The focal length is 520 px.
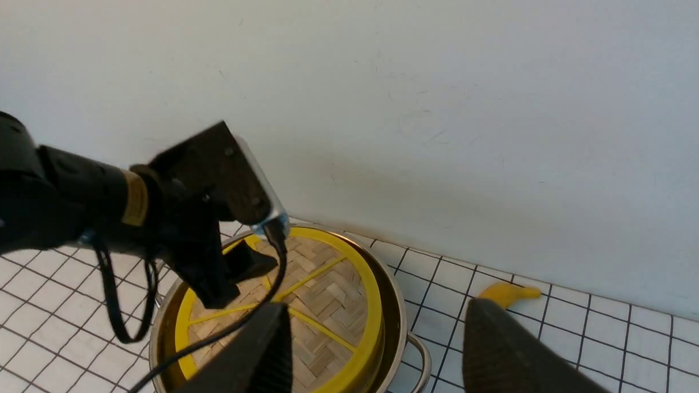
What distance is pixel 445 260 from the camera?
69.9 centimetres

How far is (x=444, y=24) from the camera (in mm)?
474

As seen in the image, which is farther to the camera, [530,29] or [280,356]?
[530,29]

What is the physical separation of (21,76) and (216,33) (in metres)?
0.380

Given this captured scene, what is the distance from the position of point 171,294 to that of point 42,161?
0.322 m

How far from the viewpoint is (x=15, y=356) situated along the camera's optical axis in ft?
2.090

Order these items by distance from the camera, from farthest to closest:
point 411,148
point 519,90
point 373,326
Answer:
point 411,148 → point 373,326 → point 519,90

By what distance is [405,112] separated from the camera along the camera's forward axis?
561 millimetres

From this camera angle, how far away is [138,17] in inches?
23.61

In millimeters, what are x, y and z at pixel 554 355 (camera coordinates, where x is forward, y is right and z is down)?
(89, 36, 28)

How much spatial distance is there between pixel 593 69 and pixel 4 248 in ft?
1.495

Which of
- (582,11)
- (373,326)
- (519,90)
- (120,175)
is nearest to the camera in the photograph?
(120,175)

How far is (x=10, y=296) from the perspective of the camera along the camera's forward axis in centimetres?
70.0

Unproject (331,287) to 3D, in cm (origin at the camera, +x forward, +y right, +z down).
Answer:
(55.8, -1.9, 9.9)

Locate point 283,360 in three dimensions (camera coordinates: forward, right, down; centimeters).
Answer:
(11.3, -1.4, 3.6)

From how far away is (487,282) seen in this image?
2.205 ft

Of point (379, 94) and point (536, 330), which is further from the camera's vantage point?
point (536, 330)

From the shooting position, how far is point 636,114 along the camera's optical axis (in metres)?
0.468

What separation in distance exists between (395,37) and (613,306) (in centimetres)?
42.8

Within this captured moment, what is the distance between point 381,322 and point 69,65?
1.773 ft

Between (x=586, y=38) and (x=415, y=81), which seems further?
(x=415, y=81)

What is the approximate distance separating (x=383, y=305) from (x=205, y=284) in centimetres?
24.4

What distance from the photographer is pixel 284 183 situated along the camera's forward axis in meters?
0.725
